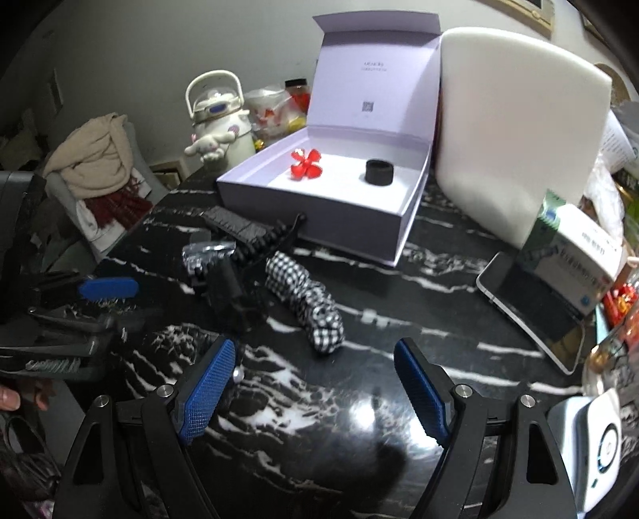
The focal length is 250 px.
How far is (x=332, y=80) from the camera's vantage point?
0.34 metres

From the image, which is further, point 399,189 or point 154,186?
point 154,186

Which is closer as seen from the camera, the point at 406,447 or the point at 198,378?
the point at 198,378

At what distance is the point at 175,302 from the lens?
0.22 meters

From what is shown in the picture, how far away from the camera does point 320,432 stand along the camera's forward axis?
13.8 cm

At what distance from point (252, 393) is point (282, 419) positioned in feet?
0.10

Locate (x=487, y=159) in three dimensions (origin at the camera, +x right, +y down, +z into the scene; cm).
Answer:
(20.6, -13.5, 21.7)

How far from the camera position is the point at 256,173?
0.33 meters

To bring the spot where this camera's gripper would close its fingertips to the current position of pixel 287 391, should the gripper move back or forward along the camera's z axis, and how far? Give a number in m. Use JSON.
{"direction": "forward", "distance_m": 0.031}

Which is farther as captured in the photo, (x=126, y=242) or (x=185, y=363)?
(x=126, y=242)

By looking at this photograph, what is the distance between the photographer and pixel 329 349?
165mm

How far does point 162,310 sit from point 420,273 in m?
0.26

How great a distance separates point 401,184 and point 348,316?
23.0cm

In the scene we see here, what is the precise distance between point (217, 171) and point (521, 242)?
46.3 cm

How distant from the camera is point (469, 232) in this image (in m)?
0.25

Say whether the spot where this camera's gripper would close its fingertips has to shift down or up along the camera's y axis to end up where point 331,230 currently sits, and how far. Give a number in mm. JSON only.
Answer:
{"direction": "up", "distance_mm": 78}

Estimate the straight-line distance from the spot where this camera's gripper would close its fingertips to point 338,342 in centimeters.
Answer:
4.1

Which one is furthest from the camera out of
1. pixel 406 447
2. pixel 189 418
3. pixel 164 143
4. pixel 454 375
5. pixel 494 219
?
pixel 164 143

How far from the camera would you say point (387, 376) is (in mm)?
160

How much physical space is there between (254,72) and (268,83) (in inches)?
2.51

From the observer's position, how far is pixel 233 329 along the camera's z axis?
198 mm

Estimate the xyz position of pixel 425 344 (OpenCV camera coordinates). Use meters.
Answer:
(0.086, 0.056, 0.172)

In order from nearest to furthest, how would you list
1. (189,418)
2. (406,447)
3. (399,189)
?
(189,418)
(406,447)
(399,189)

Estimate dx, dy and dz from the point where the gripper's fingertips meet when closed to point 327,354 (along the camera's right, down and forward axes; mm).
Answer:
(8, 25, 48)

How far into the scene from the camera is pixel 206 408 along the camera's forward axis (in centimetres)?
7.7

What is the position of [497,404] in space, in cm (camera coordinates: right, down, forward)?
(6.7, 4.9, 6.2)

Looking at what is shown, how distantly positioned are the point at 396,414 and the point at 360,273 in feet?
0.42
